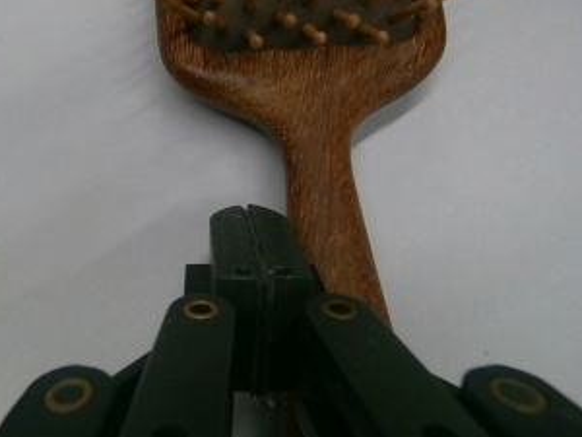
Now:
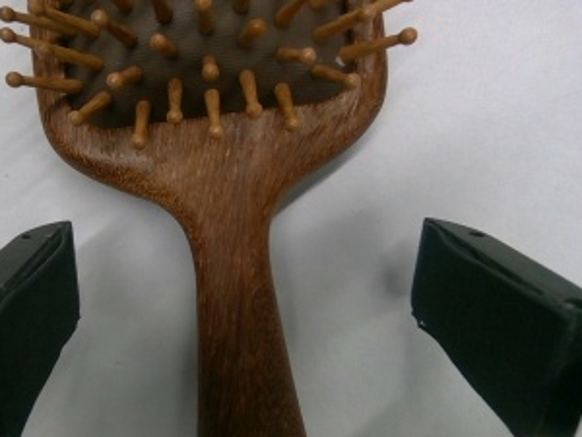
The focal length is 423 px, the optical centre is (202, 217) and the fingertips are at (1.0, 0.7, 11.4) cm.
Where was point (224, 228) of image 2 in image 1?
[316, 130]
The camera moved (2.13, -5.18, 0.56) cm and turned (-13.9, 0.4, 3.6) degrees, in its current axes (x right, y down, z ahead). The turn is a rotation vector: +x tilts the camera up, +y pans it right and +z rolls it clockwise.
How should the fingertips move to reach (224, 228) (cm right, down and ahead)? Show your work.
Same point in image 1: (316, 130)
Lens distortion: small
Corrected for the turn = (316, 130) rotated by (13.9, -0.4, -3.6) degrees = (313, 8)
Disparity in y = 8 − 228 = -220 px
Pixels from centre = 8 − 217 = -209 px
Depth = (focal length × move down − pixels from centre × move ahead) ÷ disparity = (423 × (-5.18) − (-209) × 0.56) ÷ (-220) = (-2191.14 − (-117.04)) ÷ (-220) = -2074.1 ÷ (-220) = 9.4 cm
Right of the camera = (x − centre x) × depth ÷ focal length = (224 − 202) × 9.4 ÷ 423 = 0.5 cm
Down from the camera = (y − centre y) × depth ÷ focal length = (228 − 217) × 9.4 ÷ 423 = 0.2 cm
From the fingertips = (right, down, depth) − fingertips = (0.5, 0.2, 9.4) − (1.0, 0.7, 11.4) = (-0.5, -0.5, -2.0) cm
Between the fingers? maybe
